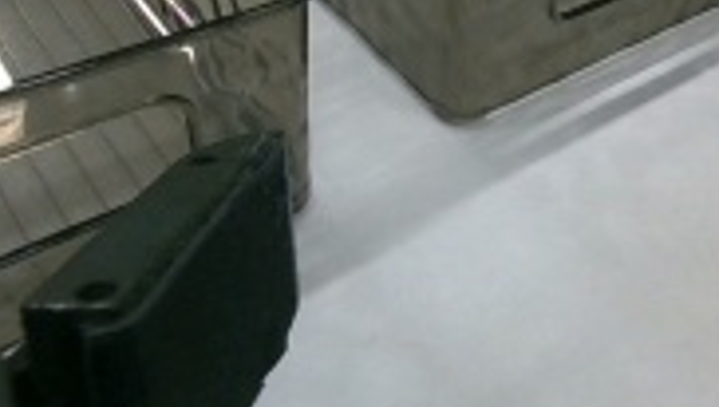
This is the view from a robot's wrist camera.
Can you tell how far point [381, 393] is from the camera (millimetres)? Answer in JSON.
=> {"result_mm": 220}
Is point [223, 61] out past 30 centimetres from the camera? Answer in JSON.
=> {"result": false}
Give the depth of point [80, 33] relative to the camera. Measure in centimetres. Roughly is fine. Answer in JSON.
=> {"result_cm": 31}
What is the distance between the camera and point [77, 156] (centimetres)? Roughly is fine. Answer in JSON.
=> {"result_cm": 27}
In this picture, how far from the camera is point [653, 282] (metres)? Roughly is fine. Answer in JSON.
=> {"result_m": 0.24}
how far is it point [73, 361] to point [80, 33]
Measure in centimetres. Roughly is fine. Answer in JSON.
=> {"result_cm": 26}
